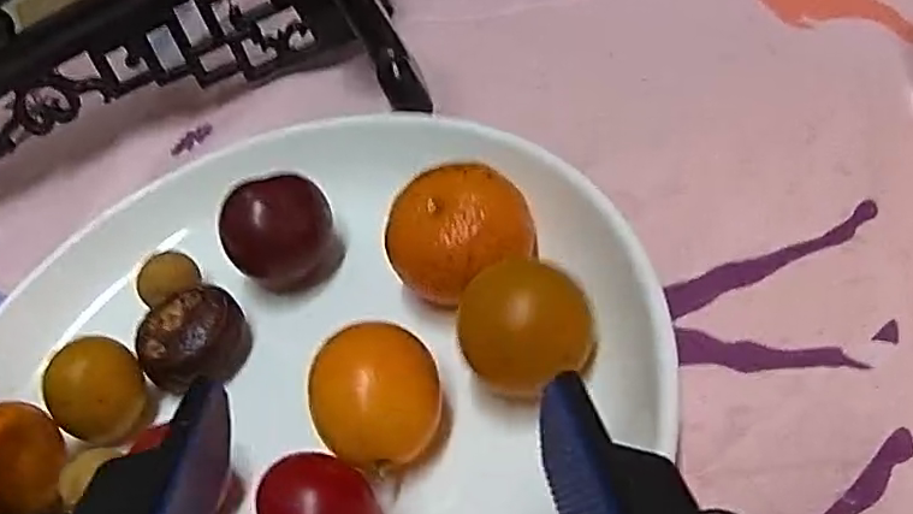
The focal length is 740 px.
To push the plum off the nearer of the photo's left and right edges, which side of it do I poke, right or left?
Right.
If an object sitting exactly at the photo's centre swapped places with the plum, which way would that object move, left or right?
Left.
